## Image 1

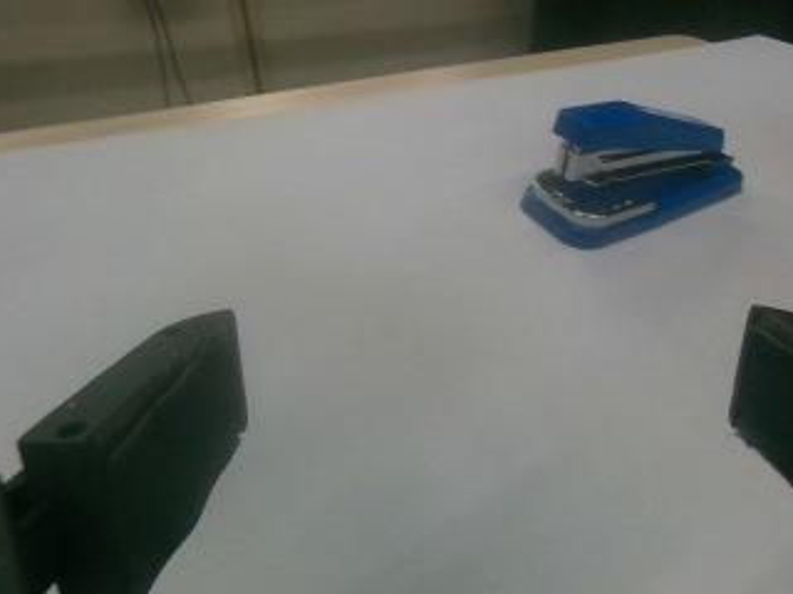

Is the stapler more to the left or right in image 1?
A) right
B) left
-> A
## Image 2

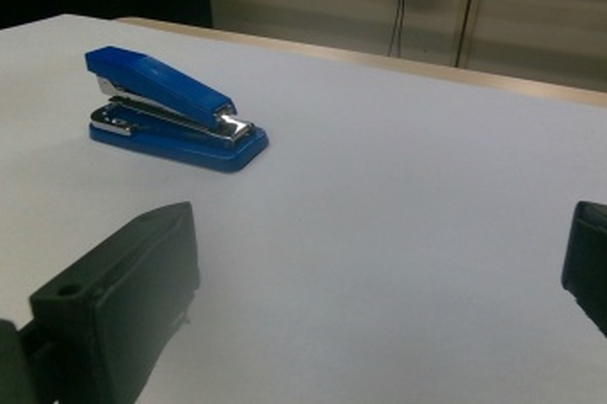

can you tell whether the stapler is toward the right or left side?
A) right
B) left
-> B
